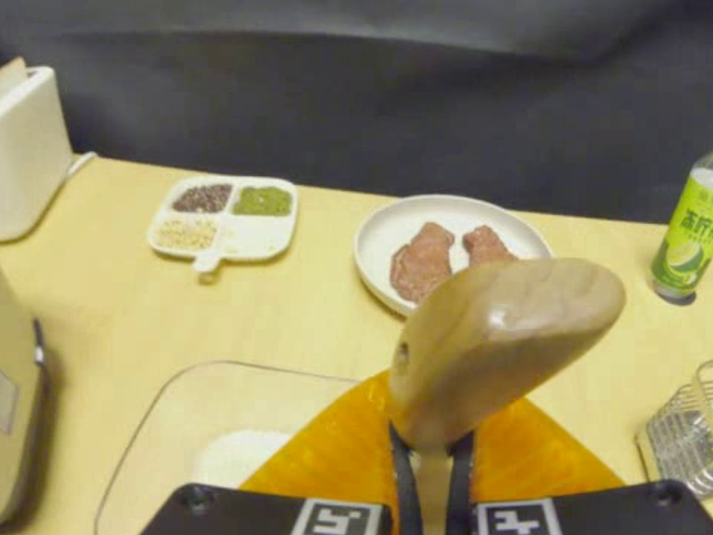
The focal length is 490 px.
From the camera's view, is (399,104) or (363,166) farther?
(363,166)

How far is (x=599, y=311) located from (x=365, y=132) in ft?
2.209

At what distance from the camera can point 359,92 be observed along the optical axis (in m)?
0.657

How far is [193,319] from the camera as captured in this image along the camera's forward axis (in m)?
0.422

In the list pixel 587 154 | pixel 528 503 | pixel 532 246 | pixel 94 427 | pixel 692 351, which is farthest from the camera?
pixel 587 154

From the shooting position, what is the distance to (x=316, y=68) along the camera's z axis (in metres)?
0.638

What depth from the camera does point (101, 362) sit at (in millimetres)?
370

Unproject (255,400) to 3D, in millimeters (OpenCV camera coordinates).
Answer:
(-80, 120, 355)

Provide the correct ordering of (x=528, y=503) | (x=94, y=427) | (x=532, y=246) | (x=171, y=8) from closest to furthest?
1. (x=528, y=503)
2. (x=94, y=427)
3. (x=532, y=246)
4. (x=171, y=8)

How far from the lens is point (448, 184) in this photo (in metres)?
0.741

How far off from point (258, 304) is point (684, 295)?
443 mm

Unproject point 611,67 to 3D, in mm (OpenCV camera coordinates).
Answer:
(379, -329, 577)

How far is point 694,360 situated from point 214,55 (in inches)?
29.94

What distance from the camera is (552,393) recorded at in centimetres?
36.3

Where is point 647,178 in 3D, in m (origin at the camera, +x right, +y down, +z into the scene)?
(0.486, -0.154, 0.680)

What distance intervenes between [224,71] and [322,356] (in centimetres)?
50.9

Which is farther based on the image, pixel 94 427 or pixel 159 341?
pixel 159 341

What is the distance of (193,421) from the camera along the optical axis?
33.5 cm

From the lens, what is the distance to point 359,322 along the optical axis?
43.1 centimetres

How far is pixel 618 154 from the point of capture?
2.176 ft

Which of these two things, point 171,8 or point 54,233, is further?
point 171,8

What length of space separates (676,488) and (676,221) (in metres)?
0.449

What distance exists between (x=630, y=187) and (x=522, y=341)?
30.53 inches
